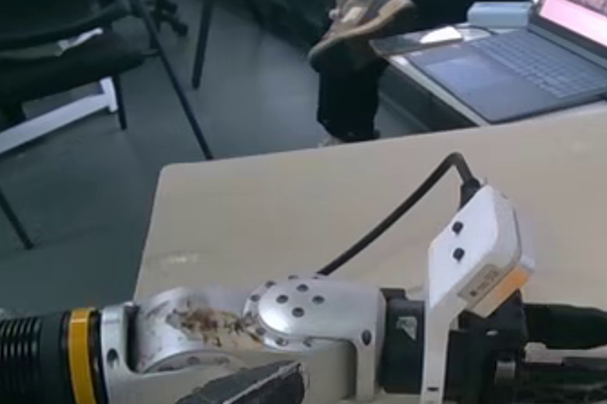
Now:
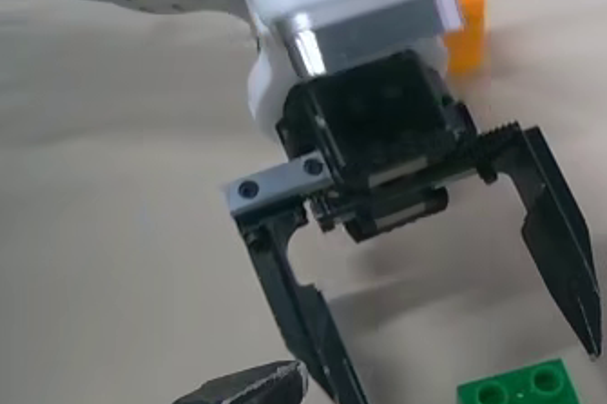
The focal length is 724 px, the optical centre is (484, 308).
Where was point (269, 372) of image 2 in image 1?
on the gripper
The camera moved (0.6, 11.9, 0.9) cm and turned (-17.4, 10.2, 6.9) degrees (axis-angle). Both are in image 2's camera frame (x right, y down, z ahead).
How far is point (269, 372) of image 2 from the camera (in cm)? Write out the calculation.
Match in image 1: it moves with the camera, so can't triangulate
Estimated depth ~ 9.5 cm
